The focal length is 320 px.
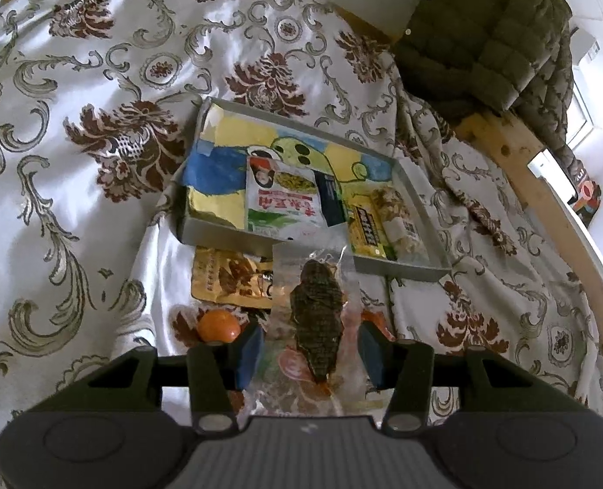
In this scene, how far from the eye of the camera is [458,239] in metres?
0.496

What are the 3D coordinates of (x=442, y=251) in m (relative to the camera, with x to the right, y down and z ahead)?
(0.206, 0.010, 0.439)

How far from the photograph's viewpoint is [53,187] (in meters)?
0.205

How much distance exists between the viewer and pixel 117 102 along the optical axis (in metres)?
0.332

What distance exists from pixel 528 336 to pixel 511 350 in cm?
3.8

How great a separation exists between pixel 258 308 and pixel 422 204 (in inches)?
13.23

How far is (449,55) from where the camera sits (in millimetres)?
719

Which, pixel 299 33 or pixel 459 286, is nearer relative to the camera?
pixel 459 286

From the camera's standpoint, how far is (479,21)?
615 mm

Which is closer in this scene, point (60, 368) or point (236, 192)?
point (60, 368)

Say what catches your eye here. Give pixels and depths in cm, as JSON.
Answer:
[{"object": "yellow bar", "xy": [365, 228], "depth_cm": 41.3}, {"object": "wooden rail", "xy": [524, 167], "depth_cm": 60.3}, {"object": "red-and-white packet", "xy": [283, 200], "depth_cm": 38.1}, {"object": "grey tray", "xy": [420, 207], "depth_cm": 49.6}, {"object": "puffed-rice bar", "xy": [400, 220], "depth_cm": 43.4}, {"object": "gold pouch", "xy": [231, 276], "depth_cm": 29.2}]

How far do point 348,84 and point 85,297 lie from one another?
2.101 feet

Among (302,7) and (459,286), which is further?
(302,7)

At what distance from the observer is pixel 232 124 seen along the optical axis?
0.438 metres

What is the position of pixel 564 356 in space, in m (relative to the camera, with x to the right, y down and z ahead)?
(0.437, 0.185, 0.379)

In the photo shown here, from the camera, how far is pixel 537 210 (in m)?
0.560

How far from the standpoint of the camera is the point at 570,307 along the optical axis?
42.0cm

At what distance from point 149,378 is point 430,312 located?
1.252 feet
